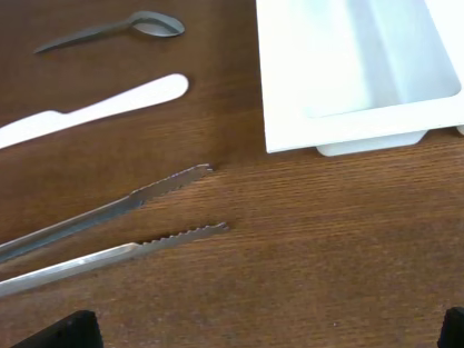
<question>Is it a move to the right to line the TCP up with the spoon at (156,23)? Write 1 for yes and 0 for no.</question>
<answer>0</answer>
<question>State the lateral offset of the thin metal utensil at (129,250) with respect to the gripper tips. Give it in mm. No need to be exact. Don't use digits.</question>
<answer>Left: eighty millimetres</answer>
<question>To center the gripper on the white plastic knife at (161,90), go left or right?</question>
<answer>Left</answer>
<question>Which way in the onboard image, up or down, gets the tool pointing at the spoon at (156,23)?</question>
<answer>Up</answer>
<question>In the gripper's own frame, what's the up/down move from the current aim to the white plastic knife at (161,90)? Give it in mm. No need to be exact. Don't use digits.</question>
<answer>Up: thirty millimetres</answer>
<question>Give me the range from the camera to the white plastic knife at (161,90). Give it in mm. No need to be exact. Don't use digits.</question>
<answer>Two hundred fifty-six millimetres</answer>
